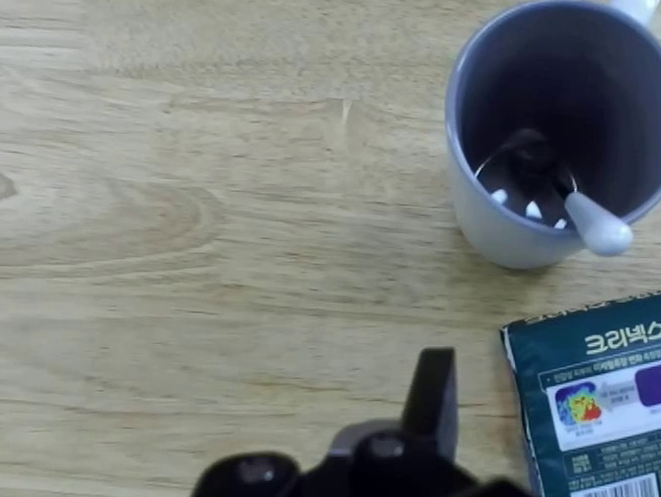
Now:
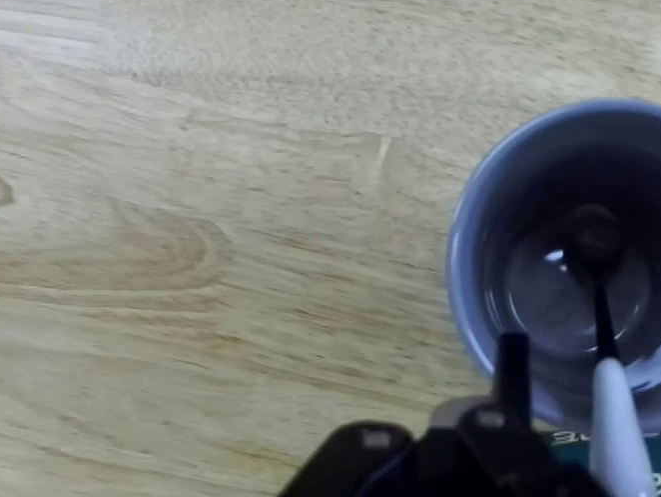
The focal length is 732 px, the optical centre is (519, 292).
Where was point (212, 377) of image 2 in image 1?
[221, 321]
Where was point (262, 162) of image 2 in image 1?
[241, 133]
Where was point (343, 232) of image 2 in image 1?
[321, 183]
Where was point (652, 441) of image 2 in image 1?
[602, 309]
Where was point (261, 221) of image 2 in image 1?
[247, 182]
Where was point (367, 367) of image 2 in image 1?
[358, 293]
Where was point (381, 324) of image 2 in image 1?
[365, 255]
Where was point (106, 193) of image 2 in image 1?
[102, 175]
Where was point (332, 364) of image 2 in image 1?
[327, 295]
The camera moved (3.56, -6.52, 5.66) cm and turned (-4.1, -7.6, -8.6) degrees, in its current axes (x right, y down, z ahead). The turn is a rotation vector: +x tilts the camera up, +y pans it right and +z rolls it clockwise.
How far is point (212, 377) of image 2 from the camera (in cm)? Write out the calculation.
Match in image 1: (221, 321)
Lens distortion: small
Corrected for the turn = (221, 321) rotated by (4.1, 7.6, 8.6) degrees = (331, 233)
Shift in y = 233 - 377 = -144 px
Pixels from centre = 233 - 292 = -59 px
Depth = (focal length * move down - pixels from centre * move ahead) / shift = (732 * (-6.52) - (-59) * 5.66) / (-144) = (-4772.64 - (-333.94)) / (-144) = -4438.7 / (-144) = 30.8 cm
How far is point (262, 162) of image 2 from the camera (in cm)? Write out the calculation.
Match in image 1: (241, 133)
Lens distortion: small
Corrected for the turn = (241, 133) rotated by (4.1, 7.6, 8.6) degrees = (373, 52)
Shift in x = 373 - 262 = 111 px
Pixels from centre = 373 - 519 = -146 px
Depth = (focal length * move right - pixels from centre * move ahead) / shift = (732 * 3.56 - (-146) * 5.66) / 111 = (2605.92 - (-826.36)) / 111 = 3432.28 / 111 = 30.9 cm
